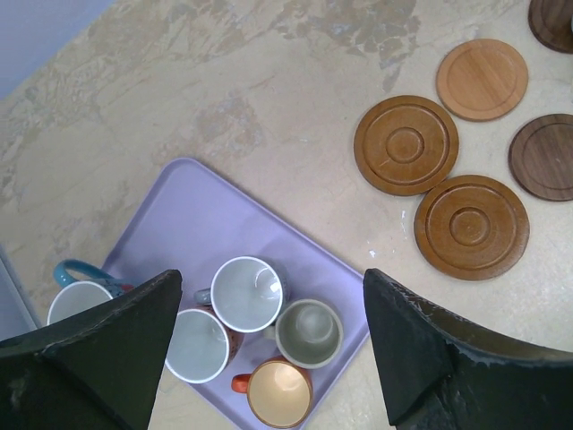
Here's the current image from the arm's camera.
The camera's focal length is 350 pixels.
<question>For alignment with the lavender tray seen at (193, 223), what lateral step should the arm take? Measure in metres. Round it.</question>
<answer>Roughly 0.11 metres to the left for the lavender tray seen at (193, 223).</answer>
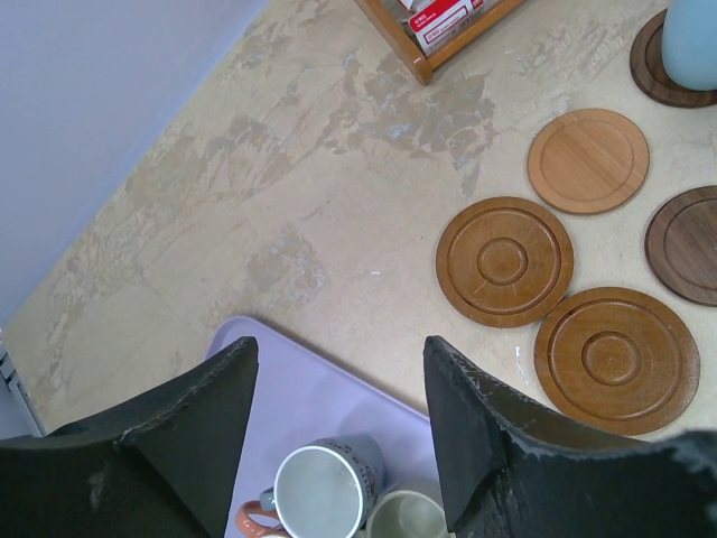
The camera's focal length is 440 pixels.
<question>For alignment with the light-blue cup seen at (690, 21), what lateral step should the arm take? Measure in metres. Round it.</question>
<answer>Roughly 0.22 metres to the right for the light-blue cup seen at (690, 21).</answer>
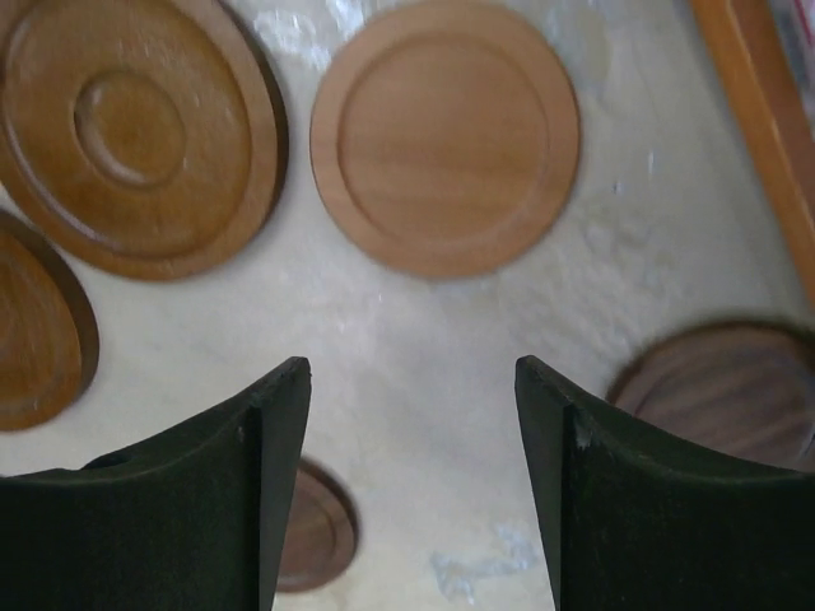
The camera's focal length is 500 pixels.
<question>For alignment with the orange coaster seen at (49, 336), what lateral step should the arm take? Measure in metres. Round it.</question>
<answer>Roughly 0.15 metres to the left for the orange coaster seen at (49, 336).</answer>
